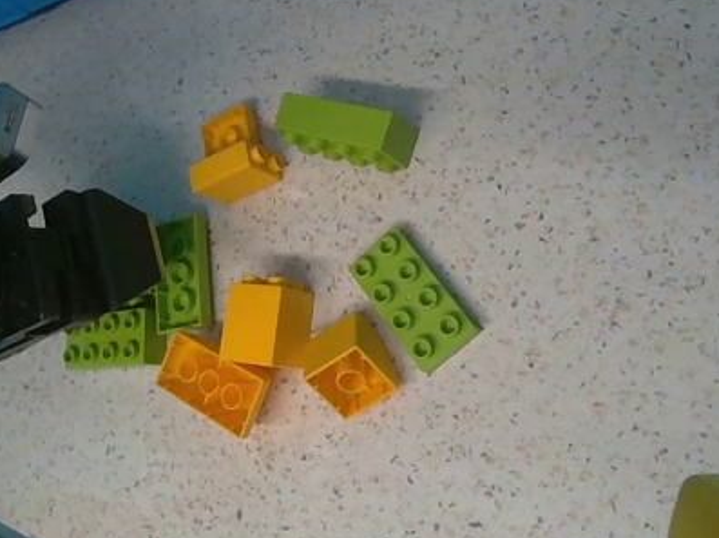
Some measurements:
Measure longest side of the green lego at [412, 299]. Answer in a sentence.
Taking its longest dimension, the green lego at [412, 299] measures about 0.064 metres.
distance camera the green lego at [412, 299]
Answer in a sentence.
From where the picture was taken, the green lego at [412, 299] is about 0.325 metres away.
The orange lego at [223, 390] to the green lego at [412, 299], how far? Answer in a sentence.
The direct distance between the orange lego at [223, 390] and the green lego at [412, 299] works out to 0.107 metres.
